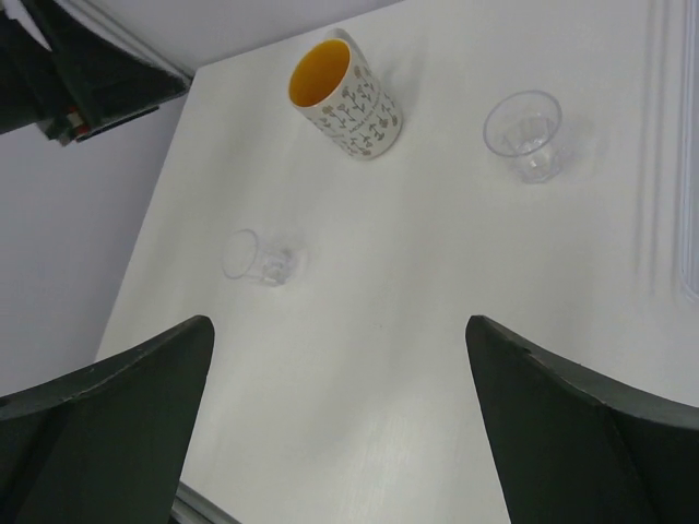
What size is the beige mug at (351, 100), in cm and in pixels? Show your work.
True size ~ 13.8 cm
Edge pixels: (306, 55), (392, 141)
Size in the image = sqrt((392 - 306)**2 + (141 - 55)**2) = 122 px
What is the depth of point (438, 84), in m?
0.511
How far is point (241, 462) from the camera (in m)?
0.508
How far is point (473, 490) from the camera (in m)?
0.358
